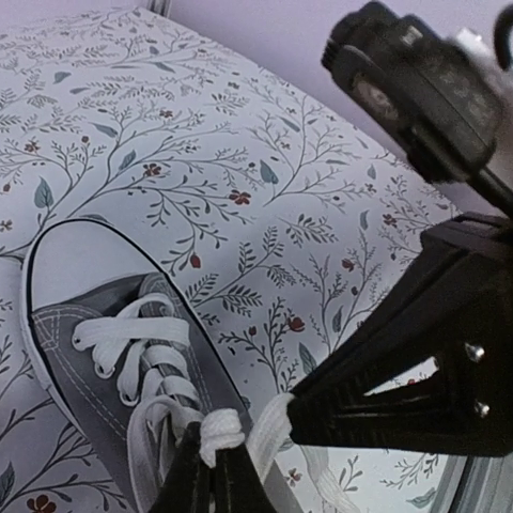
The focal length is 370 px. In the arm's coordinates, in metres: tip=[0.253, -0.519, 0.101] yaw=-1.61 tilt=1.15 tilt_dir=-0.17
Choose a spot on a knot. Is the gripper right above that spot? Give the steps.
Knot: at (220, 428)
Spot straight below the gripper: (163, 465)
Offset right in the picture ~ -0.001 m
Offset up in the picture ~ 0.000 m
Picture right, in the arm's axes = (cos(yaw), sin(yaw)) = (cos(-1.61), sin(-1.61)) = (-0.039, -0.999)
Picture up, in the arm's axes = (-sin(yaw), cos(yaw)) = (0.999, -0.039)
Move = offset right * picture right + offset up * picture up = -0.001 * (-0.039, -0.999) + 0.000 * (0.999, -0.039) = (0.000, 0.001) m
Target = tip + move = (0.253, -0.519) + (0.000, 0.001) = (0.253, -0.518) m
Distance to move = sqrt(0.000**2 + 0.001**2) = 0.001 m
Lined up (within 0.02 m)? 0.001 < 0.02, so yes
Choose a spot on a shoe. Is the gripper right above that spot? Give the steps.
Shoe: at (123, 355)
Spot straight below the gripper: (163, 465)
Offset right in the picture ~ -0.026 m
Offset up in the picture ~ 0.037 m
Picture right, in the arm's axes = (cos(yaw), sin(yaw)) = (cos(-1.61), sin(-1.61)) = (-0.039, -0.999)
Picture up, in the arm's axes = (-sin(yaw), cos(yaw)) = (0.999, -0.039)
Move = offset right * picture right + offset up * picture up = -0.026 * (-0.039, -0.999) + 0.037 * (0.999, -0.039) = (0.038, 0.025) m
Target = tip + move = (0.253, -0.519) + (0.038, 0.025) = (0.291, -0.494) m
Distance to move = sqrt(0.038**2 + 0.025**2) = 0.045 m
Lined up (within 0.02 m)? 0.045 >= 0.02, so no
